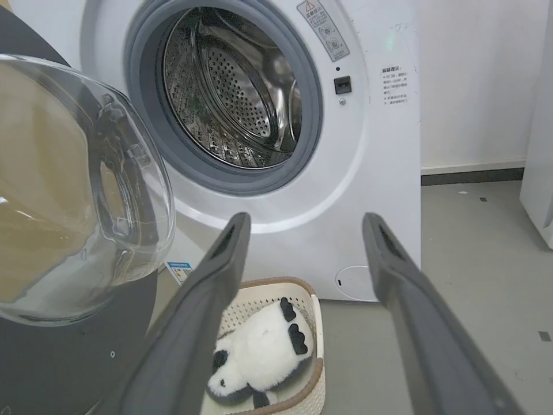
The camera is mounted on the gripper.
**Range to the surface at x=477, y=153? (Unit: inches) Format: JSON**
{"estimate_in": 33.1}

**Along the viewing direction, how far away is the surface at x=398, y=196? (Unit: inches) Format: JSON**
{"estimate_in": 17.2}

**Taking 30 inches as the threshold, is the surface at x=400, y=53 beyond it from the camera? Format: JSON**
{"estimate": false}

**Where along the depth axis is the surface at x=530, y=295, counting from the camera? (Unit: inches) Format: JSON**
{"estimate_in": 21.0}

**How far is the surface at x=298, y=285 from me, looking through this camera? (Unit: inches) Format: JSON**
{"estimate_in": 21.7}

**Checking: how far is the surface at x=178, y=266 from my camera right now? (Unit: inches) Format: JSON**
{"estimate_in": 29.2}

